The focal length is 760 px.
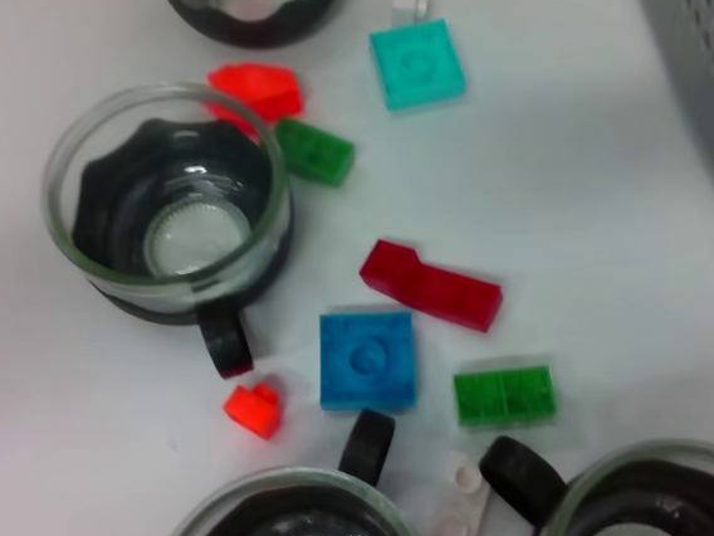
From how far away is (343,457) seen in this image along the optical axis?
0.245 m

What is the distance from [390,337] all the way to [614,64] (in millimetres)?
153

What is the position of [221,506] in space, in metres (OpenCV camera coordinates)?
(-0.040, 0.071, 0.230)

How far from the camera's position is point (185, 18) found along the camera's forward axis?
13.08 inches

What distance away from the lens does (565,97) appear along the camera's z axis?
0.315 m

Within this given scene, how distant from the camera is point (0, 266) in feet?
0.963

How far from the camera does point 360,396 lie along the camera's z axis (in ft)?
0.856

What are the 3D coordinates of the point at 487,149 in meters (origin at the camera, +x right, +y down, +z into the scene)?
(0.053, -0.048, 0.307)

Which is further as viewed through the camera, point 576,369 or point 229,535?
point 576,369

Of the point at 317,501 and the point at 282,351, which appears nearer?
the point at 317,501

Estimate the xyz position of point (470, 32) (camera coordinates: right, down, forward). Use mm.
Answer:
(49, -102, 330)

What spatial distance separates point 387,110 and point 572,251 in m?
0.095

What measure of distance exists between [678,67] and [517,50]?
67 mm

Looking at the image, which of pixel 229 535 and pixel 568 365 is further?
pixel 568 365

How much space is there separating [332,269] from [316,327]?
2.4 centimetres

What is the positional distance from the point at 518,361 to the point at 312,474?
88 millimetres

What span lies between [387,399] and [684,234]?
0.430ft

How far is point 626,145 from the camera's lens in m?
0.305

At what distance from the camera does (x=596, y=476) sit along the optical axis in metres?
0.229

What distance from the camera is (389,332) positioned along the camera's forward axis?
0.886 feet

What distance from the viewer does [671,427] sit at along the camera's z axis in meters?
0.260
